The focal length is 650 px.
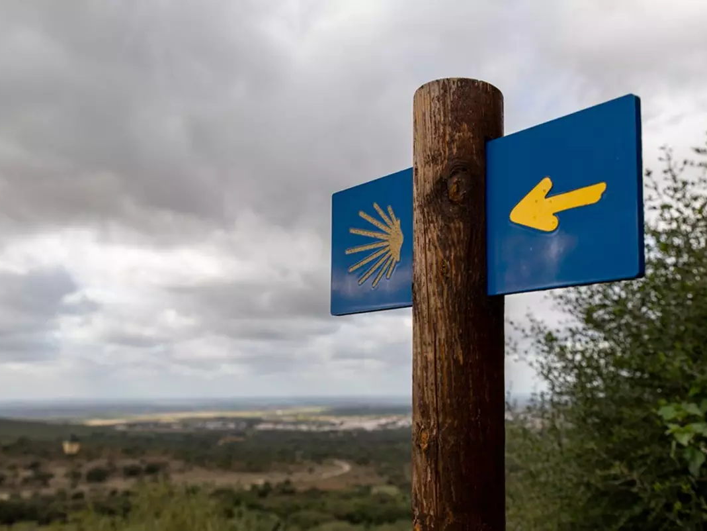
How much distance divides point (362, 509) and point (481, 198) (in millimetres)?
3732

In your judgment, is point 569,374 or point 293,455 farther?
point 293,455

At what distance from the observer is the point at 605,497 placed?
2624mm

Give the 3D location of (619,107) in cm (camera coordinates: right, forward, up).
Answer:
(43, 107, 26)

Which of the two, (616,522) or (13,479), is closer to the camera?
(616,522)

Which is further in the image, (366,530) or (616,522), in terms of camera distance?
(366,530)

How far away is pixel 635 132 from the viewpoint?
1042 mm

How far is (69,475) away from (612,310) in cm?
362

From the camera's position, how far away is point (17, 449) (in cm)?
445

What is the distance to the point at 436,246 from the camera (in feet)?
4.19

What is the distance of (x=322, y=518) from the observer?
444cm

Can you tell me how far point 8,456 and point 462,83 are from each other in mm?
4356

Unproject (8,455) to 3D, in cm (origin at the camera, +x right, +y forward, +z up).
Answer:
(-236, 441, -130)

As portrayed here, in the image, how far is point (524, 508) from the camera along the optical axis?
9.82 ft

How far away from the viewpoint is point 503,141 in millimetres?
1255

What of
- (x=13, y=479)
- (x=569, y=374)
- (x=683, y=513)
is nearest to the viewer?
(x=683, y=513)

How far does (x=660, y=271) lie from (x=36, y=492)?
12.9 ft

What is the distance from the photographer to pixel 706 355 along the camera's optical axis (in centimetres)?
220

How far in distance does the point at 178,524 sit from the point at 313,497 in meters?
0.95

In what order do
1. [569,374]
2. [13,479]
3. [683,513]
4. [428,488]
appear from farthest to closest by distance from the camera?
[13,479]
[569,374]
[683,513]
[428,488]

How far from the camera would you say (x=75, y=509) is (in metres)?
4.15

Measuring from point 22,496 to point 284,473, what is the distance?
174 centimetres

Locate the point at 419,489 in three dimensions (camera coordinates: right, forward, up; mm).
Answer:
(127, 1246, -429)
